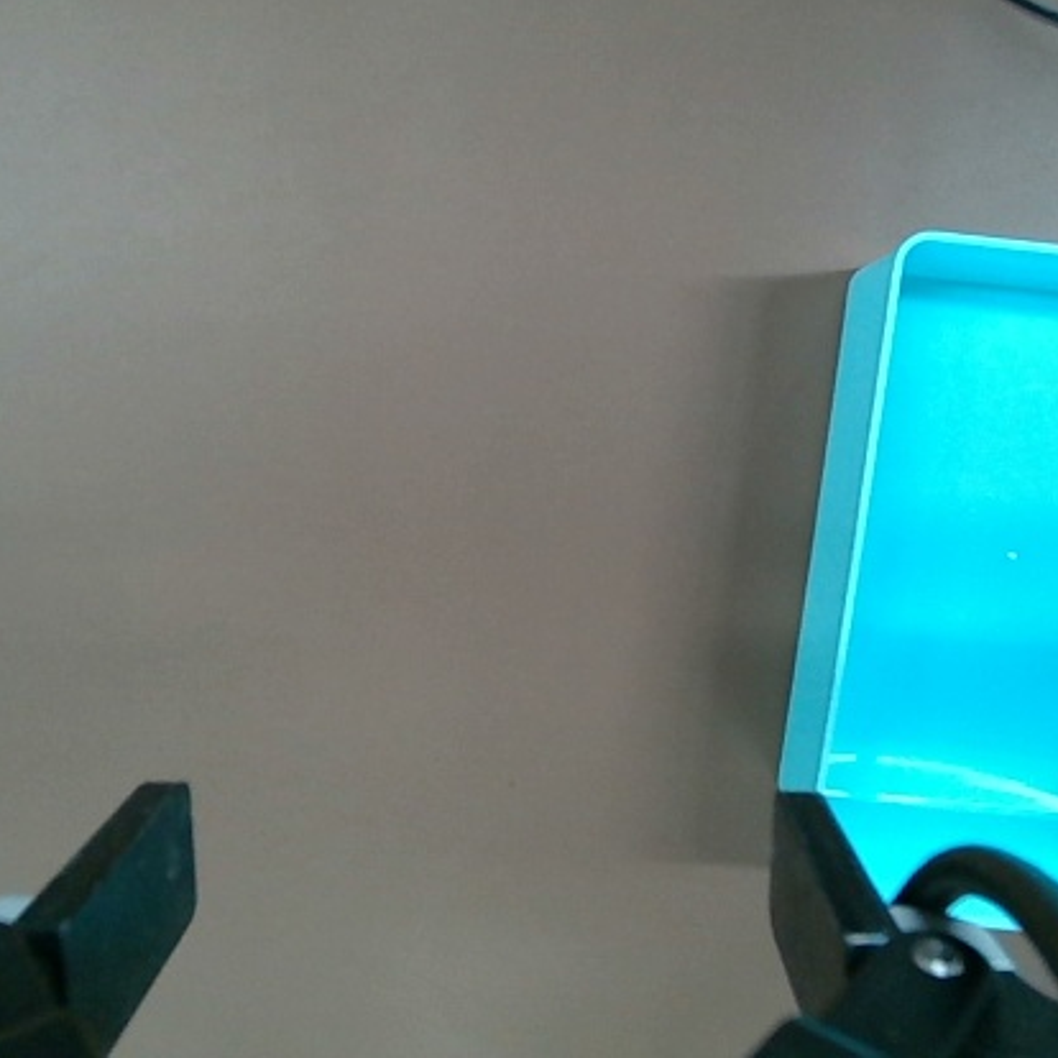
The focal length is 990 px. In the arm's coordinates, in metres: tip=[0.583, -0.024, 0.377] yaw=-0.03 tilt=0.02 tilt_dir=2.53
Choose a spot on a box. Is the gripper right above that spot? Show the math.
Box: pixel (839, 573)
Going straight down, the gripper lands at: (540, 485)
Error right in the image ≈ 0.141 m
Error up in the image ≈ -0.032 m
Image right, in the arm's axes = (cos(yaw), sin(yaw)) = (cos(-0.03), sin(-0.03)) = (1.000, -0.030)
Image up, in the arm's axes = (-sin(yaw), cos(yaw)) = (0.030, 1.000)
Move = error right · image right + error up · image up = 0.141 · (1.000, -0.030) + (-0.032) · (0.030, 1.000) = (0.140, -0.036) m
Target = tip + move = (0.583, -0.024) + (0.140, -0.036) = (0.723, -0.060) m
Distance to move = √(0.140² + (-0.036)²) = 0.145 m
Lined up (within 0.02 m)? 0.145 ≥ 0.02, so no
